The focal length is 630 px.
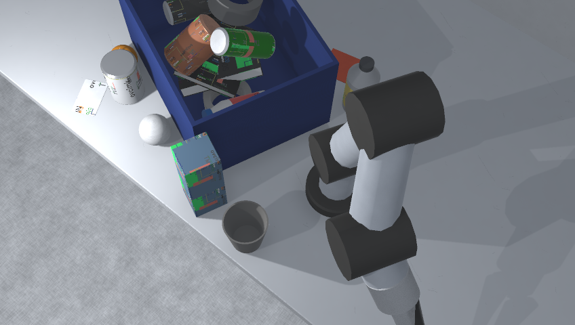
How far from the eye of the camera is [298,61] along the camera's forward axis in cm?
137.6

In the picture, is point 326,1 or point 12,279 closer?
point 326,1

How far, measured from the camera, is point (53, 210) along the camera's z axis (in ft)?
7.003

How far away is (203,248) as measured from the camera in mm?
2088

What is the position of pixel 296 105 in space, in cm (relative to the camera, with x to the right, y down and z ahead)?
(1.8, -11.2, 124.3)

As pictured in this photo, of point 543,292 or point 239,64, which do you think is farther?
point 239,64

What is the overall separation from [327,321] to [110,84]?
656 millimetres

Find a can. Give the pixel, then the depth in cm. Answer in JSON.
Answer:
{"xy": [191, 45], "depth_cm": 123.2}

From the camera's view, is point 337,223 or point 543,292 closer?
point 337,223

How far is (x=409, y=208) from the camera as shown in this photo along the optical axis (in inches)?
51.02

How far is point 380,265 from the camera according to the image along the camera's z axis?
2.935 ft

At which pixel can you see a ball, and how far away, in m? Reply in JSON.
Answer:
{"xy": [154, 129], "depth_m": 1.292}

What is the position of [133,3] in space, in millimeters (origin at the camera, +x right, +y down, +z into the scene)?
(-331, -343, 1359)

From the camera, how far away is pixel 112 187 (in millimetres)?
2178

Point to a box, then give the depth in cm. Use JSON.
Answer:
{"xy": [200, 173], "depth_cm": 112.0}

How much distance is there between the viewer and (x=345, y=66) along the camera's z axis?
144.6 centimetres

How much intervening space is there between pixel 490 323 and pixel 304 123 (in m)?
0.536

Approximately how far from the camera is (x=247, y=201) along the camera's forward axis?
3.916 ft

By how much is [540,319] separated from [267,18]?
2.799 feet

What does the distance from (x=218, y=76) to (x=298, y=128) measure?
19.9 cm
